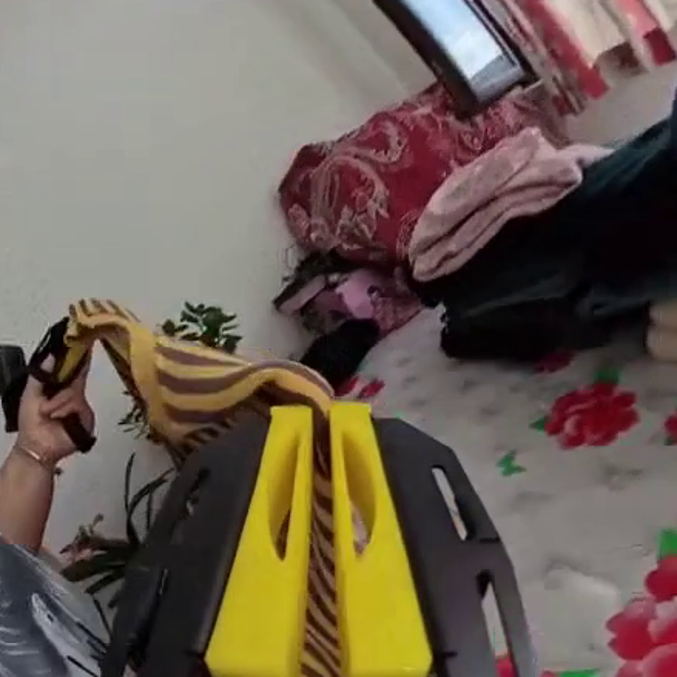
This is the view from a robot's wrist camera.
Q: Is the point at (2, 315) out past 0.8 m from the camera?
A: Yes.
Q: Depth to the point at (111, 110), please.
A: That's 1.37 m.
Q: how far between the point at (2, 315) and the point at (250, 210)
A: The distance is about 0.96 m.
